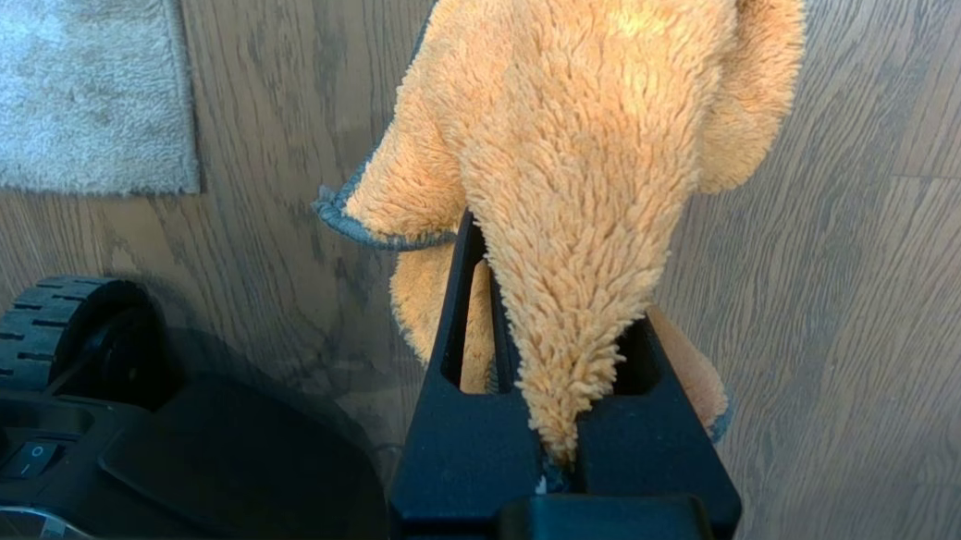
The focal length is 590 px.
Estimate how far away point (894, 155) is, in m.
0.448
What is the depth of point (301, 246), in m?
0.498
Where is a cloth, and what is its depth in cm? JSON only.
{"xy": [42, 101], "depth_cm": 43.2}
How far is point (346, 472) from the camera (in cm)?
53.1
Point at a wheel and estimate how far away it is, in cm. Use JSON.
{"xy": [62, 309], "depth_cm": 42.7}
